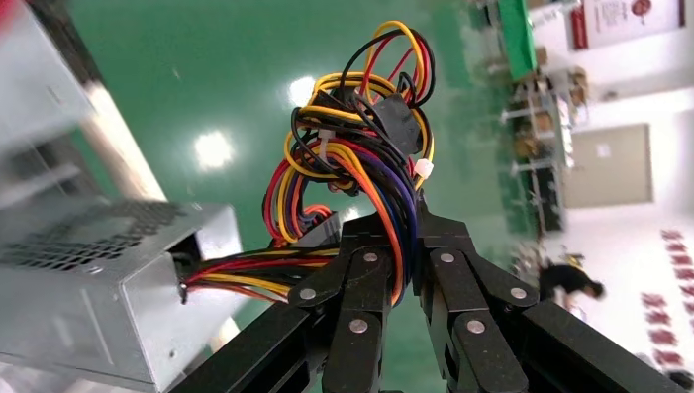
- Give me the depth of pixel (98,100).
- approx. 30.0 centimetres
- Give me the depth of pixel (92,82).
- approx. 29.7 centimetres
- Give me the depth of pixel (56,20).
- approx. 27.4 centimetres
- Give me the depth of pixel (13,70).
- approx. 19.0 centimetres
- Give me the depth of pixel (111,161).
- approx. 31.0 centimetres
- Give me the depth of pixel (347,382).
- approx. 7.6 centimetres
